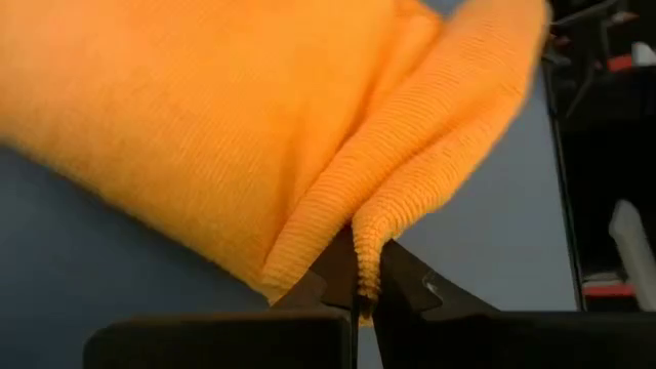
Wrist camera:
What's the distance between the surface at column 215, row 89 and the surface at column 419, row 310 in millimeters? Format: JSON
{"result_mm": 90}
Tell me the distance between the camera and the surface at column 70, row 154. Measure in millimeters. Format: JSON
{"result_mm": 87}
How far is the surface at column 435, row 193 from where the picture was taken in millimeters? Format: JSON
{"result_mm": 106}
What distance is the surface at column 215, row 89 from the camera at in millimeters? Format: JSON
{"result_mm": 108}
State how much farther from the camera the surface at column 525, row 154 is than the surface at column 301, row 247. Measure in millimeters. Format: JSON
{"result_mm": 169}
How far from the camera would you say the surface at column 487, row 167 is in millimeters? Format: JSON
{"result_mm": 227}
